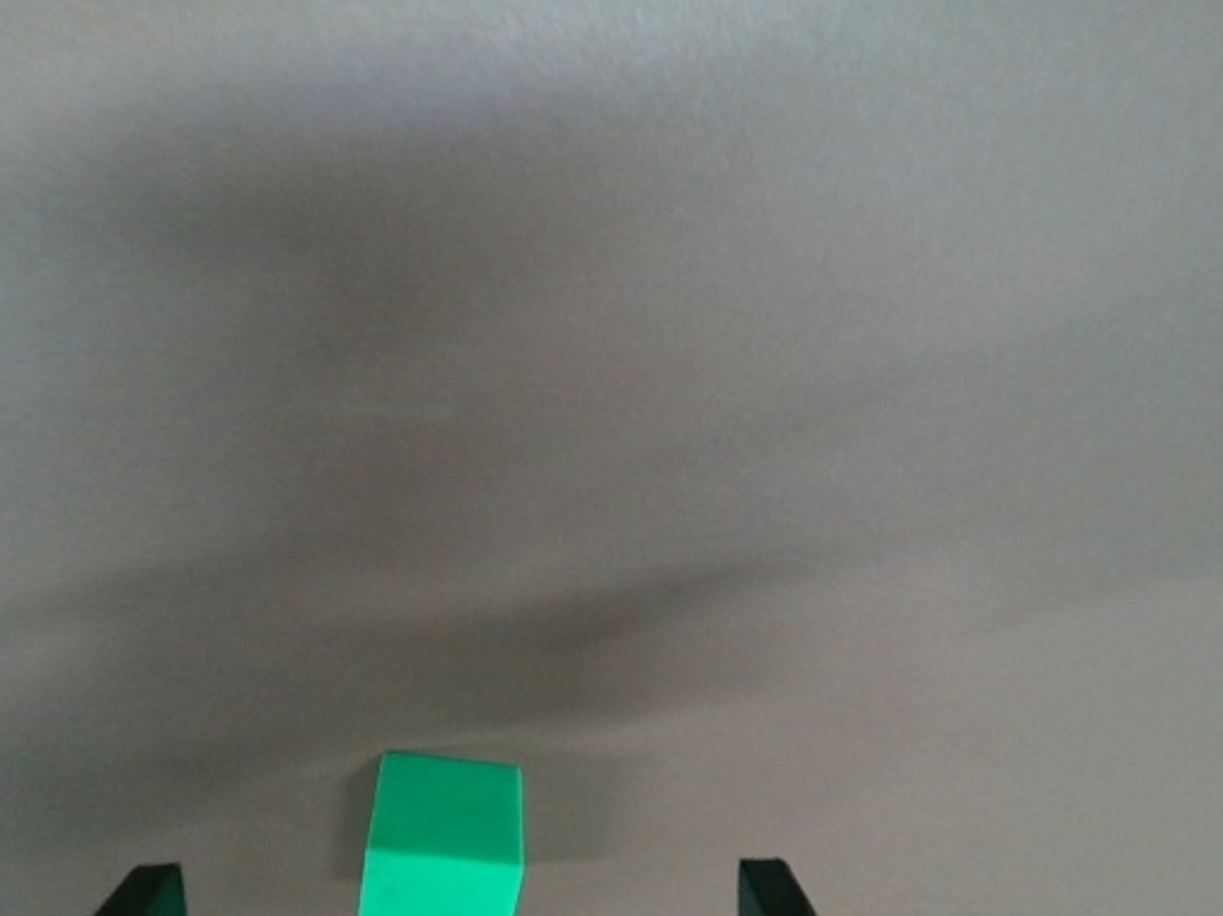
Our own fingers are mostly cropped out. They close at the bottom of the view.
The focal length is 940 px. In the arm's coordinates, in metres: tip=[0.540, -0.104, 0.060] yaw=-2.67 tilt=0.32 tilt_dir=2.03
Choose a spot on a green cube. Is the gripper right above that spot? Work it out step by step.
Green cube: at (448, 822)
Where the gripper would land: (478, 657)
Error right in the picture ≈ -0.008 m
Error up in the picture ≈ -0.034 m
Picture right, in the arm's axes = (cos(yaw), sin(yaw)) = (cos(-2.67), sin(-2.67)) = (-0.891, -0.454)
Picture up, in the arm's axes = (-sin(yaw), cos(yaw)) = (0.454, -0.891)
Move = error right * picture right + error up * picture up = -0.008 * (-0.891, -0.454) + (-0.034) * (0.454, -0.891) = (-0.008, 0.034) m
Target = tip + move = (0.540, -0.104) + (-0.008, 0.034) = (0.532, -0.070) m
Distance to move = sqrt((-0.008)^2 + 0.034^2) = 0.035 m
Lined up (within 0.02 m)? 0.035 >= 0.02, so no
